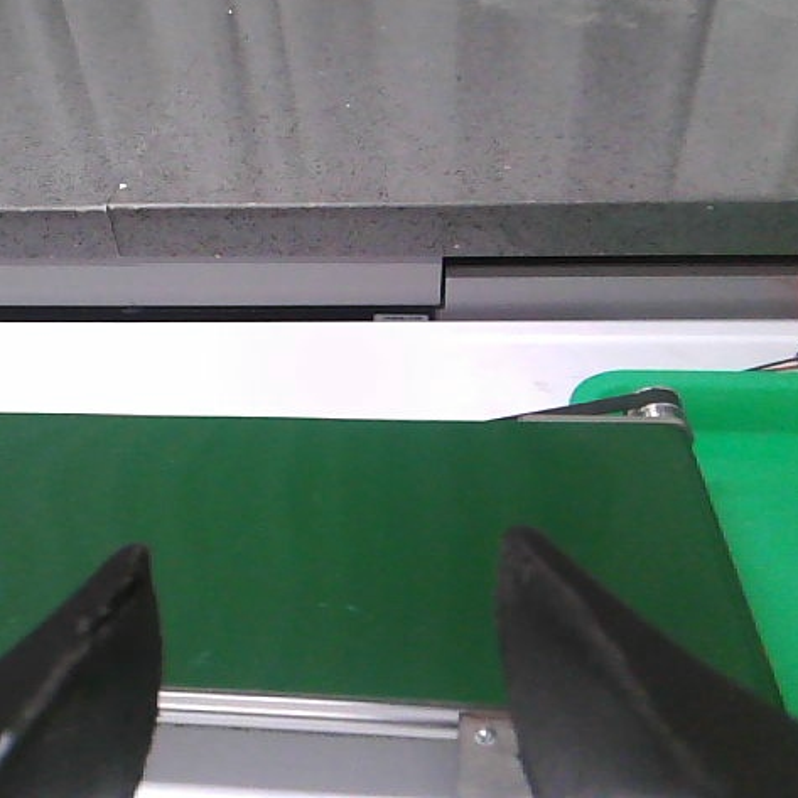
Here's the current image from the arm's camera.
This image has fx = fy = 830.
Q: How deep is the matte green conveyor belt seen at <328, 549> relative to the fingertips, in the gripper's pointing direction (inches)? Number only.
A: 8.0
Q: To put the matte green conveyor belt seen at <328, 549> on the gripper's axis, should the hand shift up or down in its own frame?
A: down
